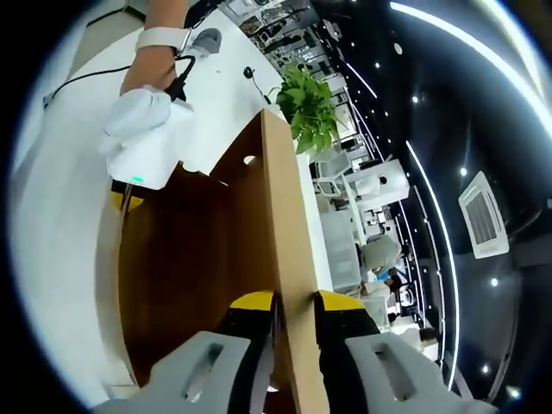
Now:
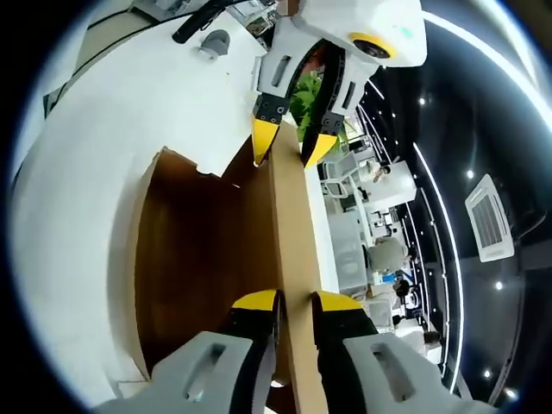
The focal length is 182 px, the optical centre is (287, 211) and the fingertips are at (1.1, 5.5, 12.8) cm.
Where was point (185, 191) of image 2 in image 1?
[171, 190]
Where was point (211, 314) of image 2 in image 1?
[201, 315]
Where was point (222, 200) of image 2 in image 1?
[210, 199]
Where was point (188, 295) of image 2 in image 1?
[176, 296]
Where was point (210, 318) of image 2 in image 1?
[199, 319]
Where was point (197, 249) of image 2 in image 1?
[184, 249]
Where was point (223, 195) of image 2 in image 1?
[212, 194]
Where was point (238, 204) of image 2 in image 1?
[227, 204]
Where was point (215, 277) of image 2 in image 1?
[203, 277]
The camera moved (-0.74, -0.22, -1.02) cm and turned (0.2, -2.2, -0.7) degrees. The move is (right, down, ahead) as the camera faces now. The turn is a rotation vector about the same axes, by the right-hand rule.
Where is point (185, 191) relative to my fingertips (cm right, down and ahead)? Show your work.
Same point in image 1: (171, 190)
Lens distortion: too large to triangulate
Depth ≈ 26.8 cm
Right of the camera ≈ -16.9 cm
Down from the camera ≈ -3.2 cm
Offset = (right, down, depth) - fingertips = (-16.9, -3.2, 26.8) - (1.1, 5.5, 12.8) = (-18.0, -8.7, 14.0) cm
Would the fingertips close on that exact spot? no
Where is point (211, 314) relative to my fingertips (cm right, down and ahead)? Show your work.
Same point in image 1: (201, 315)
Lens distortion: too large to triangulate
Depth ≈ 25.4 cm
Right of the camera ≈ -12.9 cm
Down from the camera ≈ 17.6 cm
Offset = (right, down, depth) - fingertips = (-12.9, 17.6, 25.4) - (1.1, 5.5, 12.8) = (-14.0, 12.1, 12.6) cm
Would the fingertips close on that exact spot? no
